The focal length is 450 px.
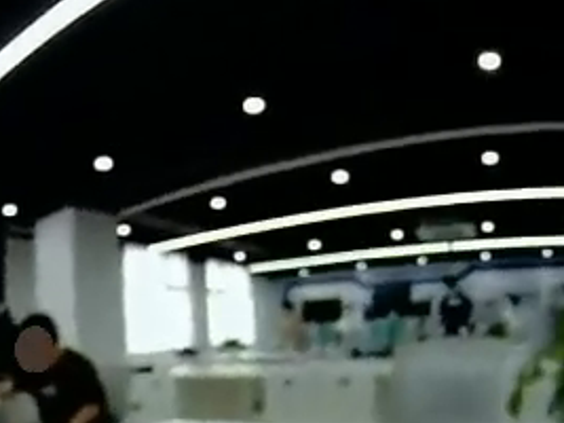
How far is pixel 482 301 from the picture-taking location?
4.885 metres

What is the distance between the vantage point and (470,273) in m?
5.069

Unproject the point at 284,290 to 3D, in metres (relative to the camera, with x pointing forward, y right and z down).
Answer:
(5.779, 0.029, 1.028)

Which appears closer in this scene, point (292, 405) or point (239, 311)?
point (292, 405)

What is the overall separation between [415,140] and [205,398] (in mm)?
2689

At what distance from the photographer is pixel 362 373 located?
2.510 metres

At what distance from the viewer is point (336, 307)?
5.309m

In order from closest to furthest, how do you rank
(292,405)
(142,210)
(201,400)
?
(292,405), (201,400), (142,210)

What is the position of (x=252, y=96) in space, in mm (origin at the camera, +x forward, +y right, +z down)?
(2865, -171, -760)

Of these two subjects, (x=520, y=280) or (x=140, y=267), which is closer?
(x=520, y=280)

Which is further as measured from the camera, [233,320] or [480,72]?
[233,320]

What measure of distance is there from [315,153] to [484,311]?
9.166 ft

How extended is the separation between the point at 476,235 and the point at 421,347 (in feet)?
13.251

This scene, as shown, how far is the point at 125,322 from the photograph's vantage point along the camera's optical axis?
4.136 meters

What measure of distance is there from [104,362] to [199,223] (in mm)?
2182

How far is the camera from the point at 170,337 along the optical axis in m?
5.333

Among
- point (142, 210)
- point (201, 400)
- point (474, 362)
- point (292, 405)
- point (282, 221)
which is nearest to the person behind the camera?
point (474, 362)

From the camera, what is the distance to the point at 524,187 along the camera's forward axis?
13.869 ft

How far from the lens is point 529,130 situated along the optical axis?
3232 mm

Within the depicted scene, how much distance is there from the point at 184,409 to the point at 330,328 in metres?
2.605

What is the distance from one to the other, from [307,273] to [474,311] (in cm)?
216.9

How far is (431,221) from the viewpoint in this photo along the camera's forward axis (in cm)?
539.2

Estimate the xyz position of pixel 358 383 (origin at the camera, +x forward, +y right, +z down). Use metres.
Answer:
(2.483, 0.467, 0.991)
